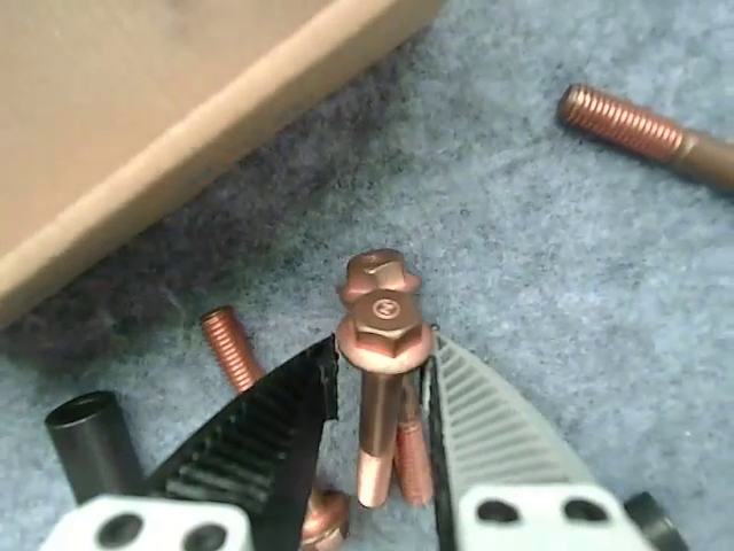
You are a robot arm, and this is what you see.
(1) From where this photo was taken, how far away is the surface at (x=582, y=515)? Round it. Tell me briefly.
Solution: In this image, the depth of the surface at (x=582, y=515) is roughly 8 centimeters.
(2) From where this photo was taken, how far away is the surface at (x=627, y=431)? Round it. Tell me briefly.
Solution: In this image, the depth of the surface at (x=627, y=431) is roughly 15 centimeters.
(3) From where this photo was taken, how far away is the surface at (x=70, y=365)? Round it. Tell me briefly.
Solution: In this image, the depth of the surface at (x=70, y=365) is roughly 15 centimeters.
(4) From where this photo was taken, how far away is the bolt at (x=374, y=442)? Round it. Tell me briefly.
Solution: In this image, the depth of the bolt at (x=374, y=442) is roughly 13 centimeters.
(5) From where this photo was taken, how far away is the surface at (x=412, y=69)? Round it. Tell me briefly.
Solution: In this image, the depth of the surface at (x=412, y=69) is roughly 12 centimeters.
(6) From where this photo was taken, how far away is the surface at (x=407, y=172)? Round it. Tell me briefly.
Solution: In this image, the depth of the surface at (x=407, y=172) is roughly 13 centimeters.
